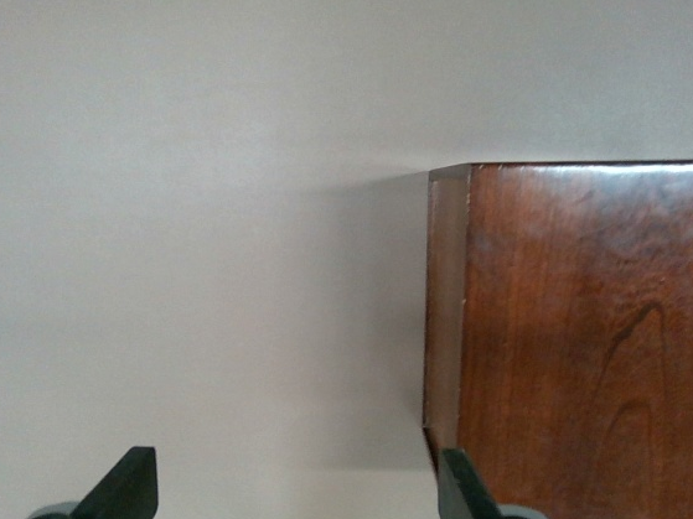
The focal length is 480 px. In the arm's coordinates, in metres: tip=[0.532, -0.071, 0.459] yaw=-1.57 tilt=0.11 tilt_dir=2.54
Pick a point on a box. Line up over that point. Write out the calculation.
Box: at (583, 349)
Going straight down, the gripper lands at: (341, 278)
Gap right in the image ≈ 0.212 m
Gap up in the image ≈ -0.034 m
Image right, in the arm's axes = (cos(yaw), sin(yaw)) = (cos(-1.57), sin(-1.57)) = (0.001, -1.000)
Image up, in the arm's axes = (-sin(yaw), cos(yaw)) = (1.000, 0.001)
Move = gap right * image right + gap up * image up = 0.212 * (0.001, -1.000) + (-0.034) * (1.000, 0.001) = (-0.034, -0.212) m
New position = tip + move = (0.532, -0.071) + (-0.034, -0.212) = (0.498, -0.283) m
Length of the move = sqrt((-0.034)^2 + (-0.212)^2) = 0.215 m
Lined up already (within 0.02 m)? 0.215 >= 0.02, so no
